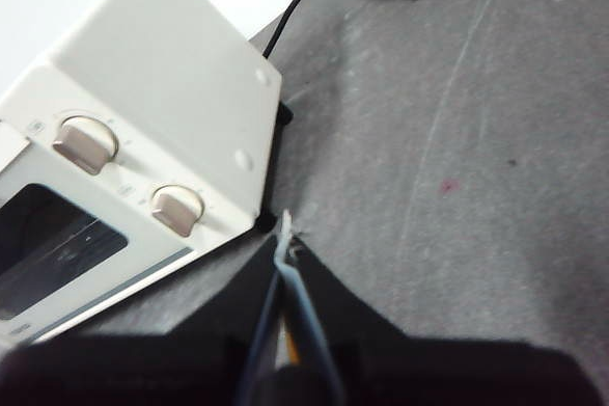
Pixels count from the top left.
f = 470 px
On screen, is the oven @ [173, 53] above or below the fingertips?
above
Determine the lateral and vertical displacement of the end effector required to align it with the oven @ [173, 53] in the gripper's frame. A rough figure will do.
8 centimeters to the left; 2 centimeters up
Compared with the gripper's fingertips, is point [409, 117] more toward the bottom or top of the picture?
top
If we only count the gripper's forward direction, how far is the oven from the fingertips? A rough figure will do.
24 centimeters
